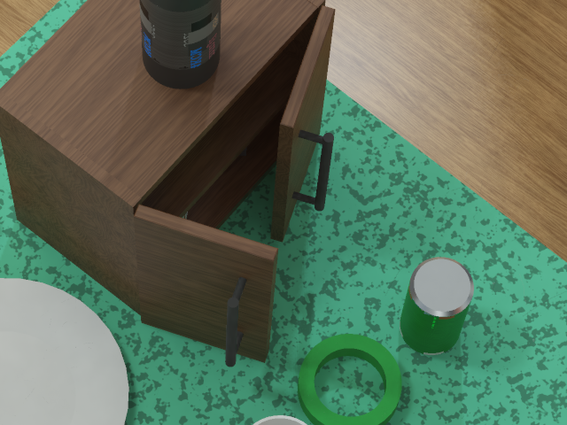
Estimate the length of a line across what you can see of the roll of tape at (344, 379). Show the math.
Physical size ≈ 10.7 cm
Edge pixels: (299, 379), (400, 379)
Size in pixels = 400 - 299 = 101 px
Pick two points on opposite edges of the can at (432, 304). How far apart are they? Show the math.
Physical size ≈ 6.3 cm
Edge pixels: (406, 296), (465, 315)
Size in pixels = √((465 - 406)² + (315 - 296)²) = 62 px
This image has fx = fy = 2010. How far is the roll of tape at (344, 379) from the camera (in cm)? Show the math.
Distance = focal length · physical size / size in pixels = 2010 · 10.7 / 101 = 212.9 cm
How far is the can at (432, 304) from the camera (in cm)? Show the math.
Distance = focal length · physical size / size in pixels = 2010 · 6.3 / 62 = 204.2 cm
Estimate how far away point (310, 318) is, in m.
2.160
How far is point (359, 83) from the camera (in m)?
3.090
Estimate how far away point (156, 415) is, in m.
2.108
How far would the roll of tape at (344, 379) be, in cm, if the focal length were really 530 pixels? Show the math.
Distance = focal length · physical size / size in pixels = 530 · 10.7 / 101 = 56.1 cm
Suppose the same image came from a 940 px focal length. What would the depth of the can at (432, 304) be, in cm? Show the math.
Distance = focal length · physical size / size in pixels = 940 · 6.3 / 62 = 95.5 cm
